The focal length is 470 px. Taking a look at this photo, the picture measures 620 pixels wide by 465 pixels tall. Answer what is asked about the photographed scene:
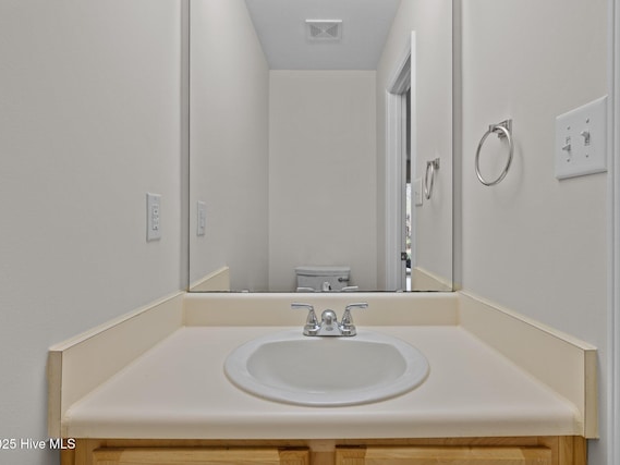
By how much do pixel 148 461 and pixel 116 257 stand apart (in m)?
0.39

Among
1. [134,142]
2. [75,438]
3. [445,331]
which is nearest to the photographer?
[75,438]

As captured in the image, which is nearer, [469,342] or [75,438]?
[75,438]

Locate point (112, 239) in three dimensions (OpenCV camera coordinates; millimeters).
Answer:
(-393, 13, 955)

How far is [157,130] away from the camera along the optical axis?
1199 millimetres

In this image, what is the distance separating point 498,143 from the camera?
1104 mm

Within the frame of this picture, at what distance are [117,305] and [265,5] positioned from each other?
100cm

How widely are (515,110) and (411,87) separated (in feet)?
1.67

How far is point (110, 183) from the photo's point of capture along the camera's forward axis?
943 millimetres

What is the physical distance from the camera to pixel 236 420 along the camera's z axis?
2.54 feet

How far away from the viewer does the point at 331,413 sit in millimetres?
780

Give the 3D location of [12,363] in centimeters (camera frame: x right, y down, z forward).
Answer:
(-41, 18, 67)

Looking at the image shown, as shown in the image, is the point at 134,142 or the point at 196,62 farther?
the point at 196,62

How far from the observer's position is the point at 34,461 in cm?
73

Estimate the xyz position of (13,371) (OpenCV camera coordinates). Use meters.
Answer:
(-0.41, 0.20, 0.68)

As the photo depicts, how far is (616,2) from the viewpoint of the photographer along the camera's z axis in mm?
660

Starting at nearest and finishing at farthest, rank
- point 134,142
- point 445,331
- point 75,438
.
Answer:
point 75,438, point 134,142, point 445,331

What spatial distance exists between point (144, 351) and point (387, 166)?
2.84ft

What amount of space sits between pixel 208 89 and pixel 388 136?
57 cm

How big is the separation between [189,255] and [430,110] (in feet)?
2.81

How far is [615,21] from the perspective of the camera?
662 mm

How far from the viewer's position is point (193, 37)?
4.67ft
